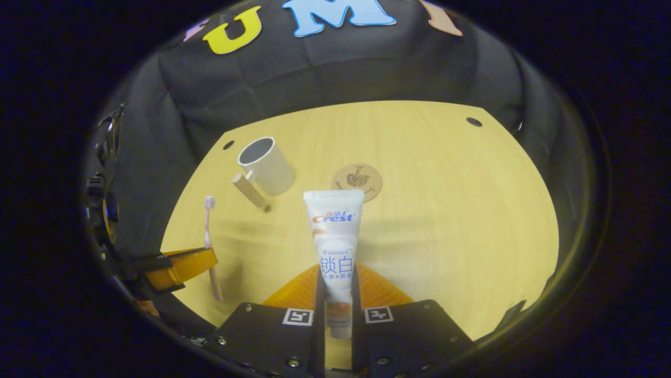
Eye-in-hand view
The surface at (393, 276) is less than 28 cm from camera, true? Yes.
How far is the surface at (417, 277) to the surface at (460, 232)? I'd say 10.4 cm.
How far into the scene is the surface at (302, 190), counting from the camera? Roughly 31.5 cm from the viewpoint.
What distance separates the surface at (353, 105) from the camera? Looks like 51.8 cm.
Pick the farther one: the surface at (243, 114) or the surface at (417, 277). It's the surface at (243, 114).
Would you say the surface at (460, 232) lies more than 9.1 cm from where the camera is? Yes.
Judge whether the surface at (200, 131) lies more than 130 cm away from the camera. No.
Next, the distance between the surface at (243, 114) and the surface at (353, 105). Close to 50.8 cm.
